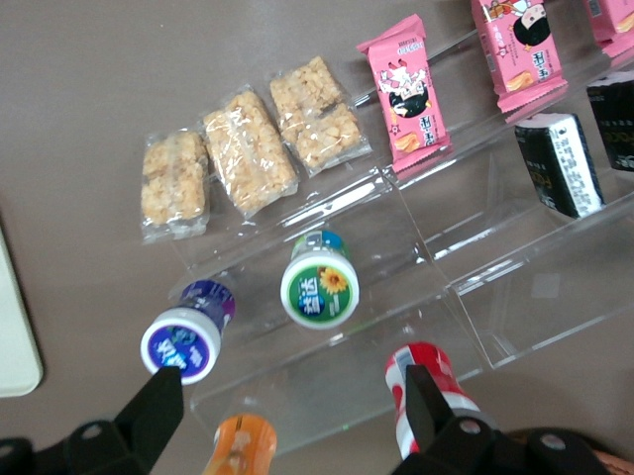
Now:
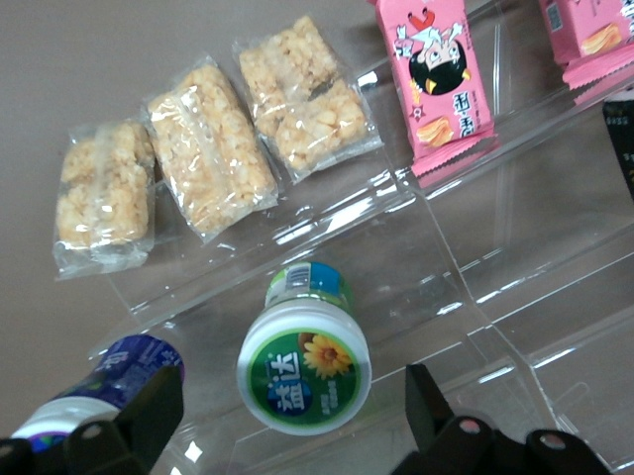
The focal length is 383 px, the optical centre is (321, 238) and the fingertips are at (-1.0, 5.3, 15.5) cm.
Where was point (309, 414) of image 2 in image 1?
[322, 315]
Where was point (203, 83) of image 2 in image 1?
[245, 105]
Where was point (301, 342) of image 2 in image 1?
[318, 272]
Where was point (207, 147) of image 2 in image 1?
[248, 151]
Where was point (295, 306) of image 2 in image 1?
[313, 253]
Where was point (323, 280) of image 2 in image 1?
[330, 240]
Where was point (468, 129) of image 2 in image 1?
[430, 140]
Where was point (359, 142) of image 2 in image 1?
[355, 148]
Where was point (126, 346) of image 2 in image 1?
[199, 286]
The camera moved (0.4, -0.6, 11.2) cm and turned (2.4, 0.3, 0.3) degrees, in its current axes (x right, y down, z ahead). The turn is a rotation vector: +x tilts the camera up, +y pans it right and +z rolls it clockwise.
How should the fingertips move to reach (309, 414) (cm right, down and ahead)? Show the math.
In image 1: (322, 315)
Lens distortion: small
Without the rotation = (322, 315) rotated by (-2.4, -0.3, -0.3) degrees = (320, 332)
Disparity in y = 332 - 414 = -82 px
Pixels from centre = 332 - 238 = 94 px
Depth = (focal length × move down - pixels from centre × move ahead) / disparity = (383 × (-0.6) - 94 × 11.2) / (-82) = (-229.8 - 1052.8) / (-82) = -1282.6 / (-82) = 15.6 cm
Right of the camera = (x - centre x) × depth / focal length = (309 - 321) × 15.6 / 383 = -0.5 cm
Down from the camera = (y - centre y) × depth / focal length = (414 - 238) × 15.6 / 383 = 7.2 cm
Offset = (right, down, depth) - fingertips = (-0.5, 7.2, 15.6) - (-1.0, 5.3, 15.5) = (0.5, 1.9, 0.1) cm
Is that point where the fingertips would close? no
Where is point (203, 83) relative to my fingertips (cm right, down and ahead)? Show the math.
In image 1: (245, 105)
Lens distortion: small
Without the rotation = (245, 105) rotated by (-2.4, -0.3, -0.3) degrees = (243, 123)
Disparity in x = 243 - 203 = 40 px
Pixels from centre = 243 - 321 = -78 px
Depth = (focal length × move right - pixels from centre × move ahead) / disparity = (383 × 0.4 - (-78) × 11.2) / 40 = (153.2 - (-873.6)) / 40 = 1026.8 / 40 = 25.7 cm
Right of the camera = (x - centre x) × depth / focal length = (203 - 321) × 25.7 / 383 = -7.9 cm
Down from the camera = (y - centre y) × depth / focal length = (83 - 238) × 25.7 / 383 = -10.4 cm
Offset = (right, down, depth) - fingertips = (-7.9, -10.4, 25.7) - (-1.0, 5.3, 15.5) = (-6.9, -15.7, 10.2) cm
Is that point where the fingertips would close? no
